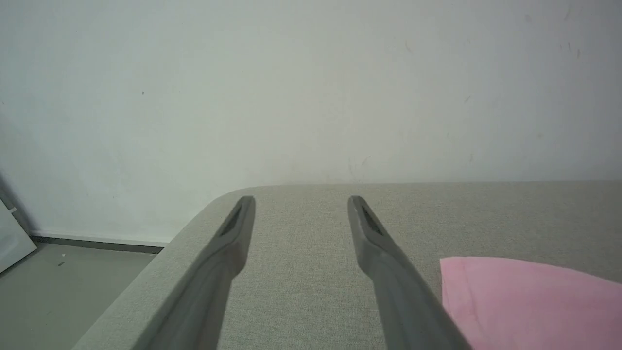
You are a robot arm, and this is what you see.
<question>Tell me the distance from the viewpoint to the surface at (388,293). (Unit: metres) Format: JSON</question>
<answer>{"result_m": 0.066}</answer>
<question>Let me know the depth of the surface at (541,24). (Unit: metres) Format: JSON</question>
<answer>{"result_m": 0.388}</answer>
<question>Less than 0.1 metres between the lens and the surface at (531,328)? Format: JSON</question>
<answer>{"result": false}</answer>
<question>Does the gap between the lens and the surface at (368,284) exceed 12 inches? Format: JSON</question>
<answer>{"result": false}</answer>
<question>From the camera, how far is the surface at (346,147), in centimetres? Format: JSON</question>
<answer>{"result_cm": 57.5}</answer>
